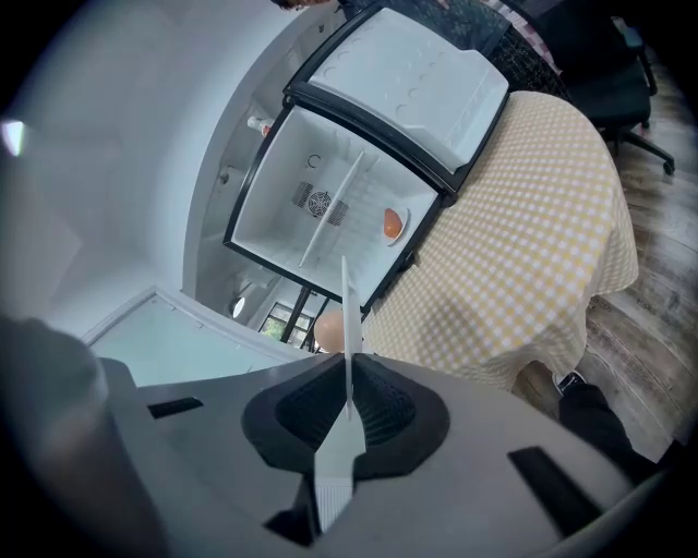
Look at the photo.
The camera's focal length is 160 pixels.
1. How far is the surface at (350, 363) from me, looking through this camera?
Looks like 10.2 centimetres.
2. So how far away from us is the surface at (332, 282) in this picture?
The depth is 48.4 centimetres.
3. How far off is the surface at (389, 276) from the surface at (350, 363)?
Roughly 37.5 centimetres in a straight line.
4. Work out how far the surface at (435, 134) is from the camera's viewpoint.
25.6 centimetres from the camera.
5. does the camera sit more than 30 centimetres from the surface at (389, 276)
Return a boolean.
true
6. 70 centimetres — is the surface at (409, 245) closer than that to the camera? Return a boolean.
true
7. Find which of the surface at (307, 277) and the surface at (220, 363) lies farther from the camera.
The surface at (220, 363) is further away.
